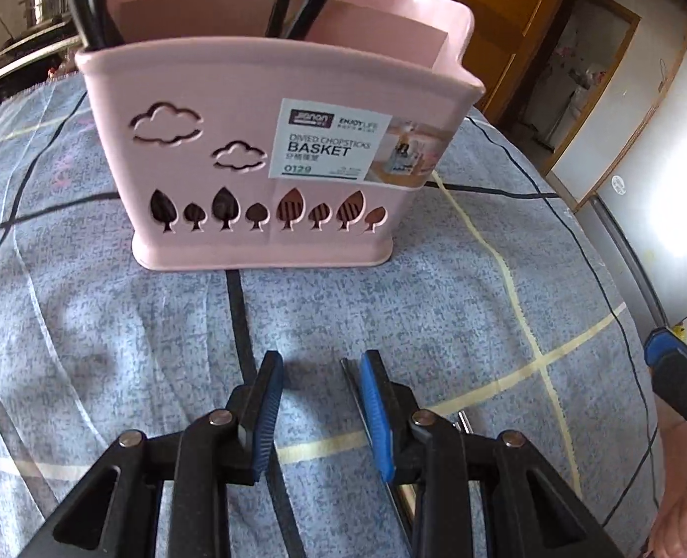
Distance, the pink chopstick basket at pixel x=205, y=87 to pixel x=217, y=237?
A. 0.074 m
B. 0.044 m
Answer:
A
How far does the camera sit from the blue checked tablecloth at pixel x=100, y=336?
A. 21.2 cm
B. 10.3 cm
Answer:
B
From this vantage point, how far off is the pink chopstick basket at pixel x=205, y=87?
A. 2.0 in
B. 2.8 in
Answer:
B
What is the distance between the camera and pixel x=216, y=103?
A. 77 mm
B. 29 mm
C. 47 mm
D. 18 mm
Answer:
A
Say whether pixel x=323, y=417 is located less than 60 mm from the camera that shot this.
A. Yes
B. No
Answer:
B
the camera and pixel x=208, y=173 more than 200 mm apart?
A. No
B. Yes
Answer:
A
